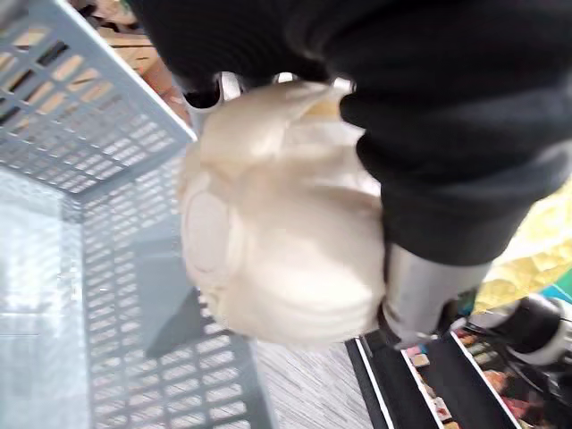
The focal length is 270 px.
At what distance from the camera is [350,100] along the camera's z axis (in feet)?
0.218

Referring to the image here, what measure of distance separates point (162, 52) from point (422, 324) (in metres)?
0.126

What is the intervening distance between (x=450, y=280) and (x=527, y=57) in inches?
2.38

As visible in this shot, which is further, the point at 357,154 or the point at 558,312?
the point at 558,312

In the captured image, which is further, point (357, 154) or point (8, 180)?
point (8, 180)

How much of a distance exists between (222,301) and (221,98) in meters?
0.088

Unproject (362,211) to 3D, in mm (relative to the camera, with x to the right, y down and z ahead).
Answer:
(25, -4, 98)

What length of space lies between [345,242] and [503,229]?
0.151 ft

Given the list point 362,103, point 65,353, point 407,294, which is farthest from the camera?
point 65,353

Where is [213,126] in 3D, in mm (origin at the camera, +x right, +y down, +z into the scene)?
(-31, -38, 106)

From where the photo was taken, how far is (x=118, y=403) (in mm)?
241

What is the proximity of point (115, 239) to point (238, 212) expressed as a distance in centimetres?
27.3

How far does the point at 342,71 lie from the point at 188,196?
0.253 ft

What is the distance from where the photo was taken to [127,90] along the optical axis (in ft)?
0.801

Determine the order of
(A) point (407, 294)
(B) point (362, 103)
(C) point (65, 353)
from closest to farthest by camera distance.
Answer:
(B) point (362, 103)
(A) point (407, 294)
(C) point (65, 353)

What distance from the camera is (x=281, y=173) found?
0.102 metres

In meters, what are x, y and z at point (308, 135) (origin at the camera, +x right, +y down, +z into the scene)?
(0.006, -0.034, 0.105)

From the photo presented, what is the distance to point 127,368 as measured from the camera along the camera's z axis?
253 mm

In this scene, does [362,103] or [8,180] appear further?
[8,180]

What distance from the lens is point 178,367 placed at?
0.796 feet

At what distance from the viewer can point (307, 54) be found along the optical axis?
0.226ft

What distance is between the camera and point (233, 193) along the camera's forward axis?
0.104 meters

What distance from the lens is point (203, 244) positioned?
0.358ft
